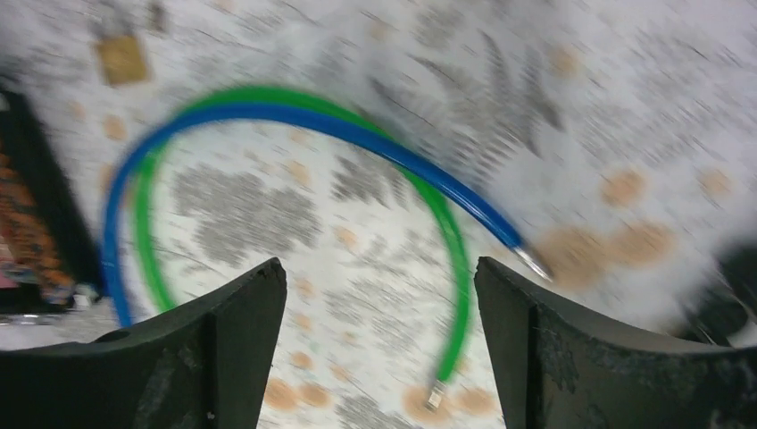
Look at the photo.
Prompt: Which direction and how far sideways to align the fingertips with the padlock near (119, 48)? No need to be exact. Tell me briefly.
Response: 19 cm to the left or so.

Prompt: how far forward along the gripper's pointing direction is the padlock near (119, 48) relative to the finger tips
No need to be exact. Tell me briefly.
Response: About 19 cm, forward only.

